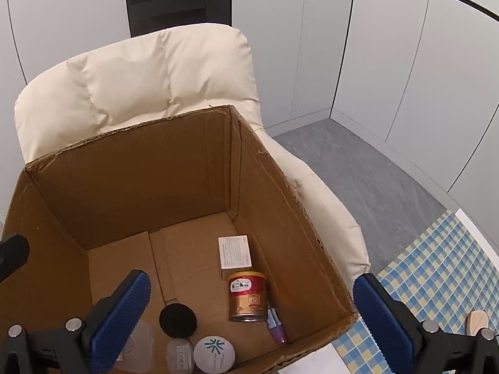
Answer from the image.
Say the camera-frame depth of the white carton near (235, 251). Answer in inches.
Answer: 13.5 in
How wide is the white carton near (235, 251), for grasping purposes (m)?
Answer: 0.043 m
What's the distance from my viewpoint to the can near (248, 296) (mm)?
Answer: 302 mm
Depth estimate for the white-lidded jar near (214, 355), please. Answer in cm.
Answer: 27.4 cm
